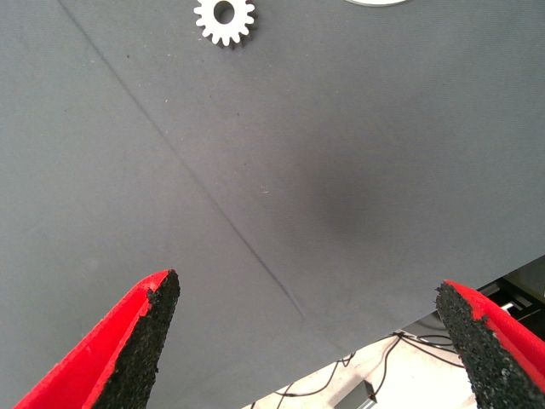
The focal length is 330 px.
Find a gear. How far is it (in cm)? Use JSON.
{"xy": [230, 31], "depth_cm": 22.9}
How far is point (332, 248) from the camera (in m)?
0.30
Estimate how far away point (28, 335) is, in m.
0.34
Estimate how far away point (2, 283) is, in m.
0.32
